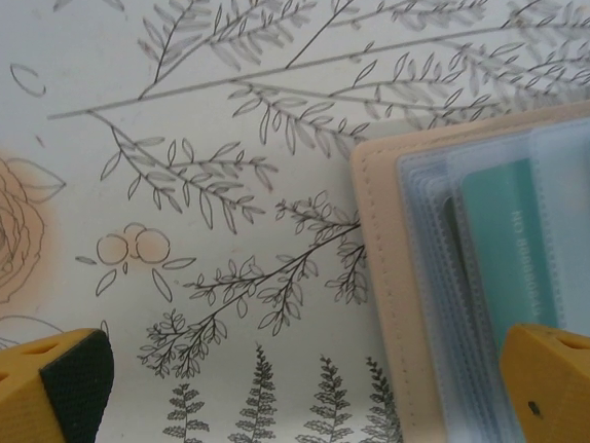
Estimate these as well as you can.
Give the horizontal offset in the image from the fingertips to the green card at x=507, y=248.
right 51 millimeters
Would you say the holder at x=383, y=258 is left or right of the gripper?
right
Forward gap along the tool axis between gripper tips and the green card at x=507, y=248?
approximately 17 millimeters
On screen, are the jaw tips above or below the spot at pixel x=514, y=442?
above
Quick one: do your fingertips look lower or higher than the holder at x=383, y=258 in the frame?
lower
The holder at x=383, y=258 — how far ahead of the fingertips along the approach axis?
approximately 24 millimeters
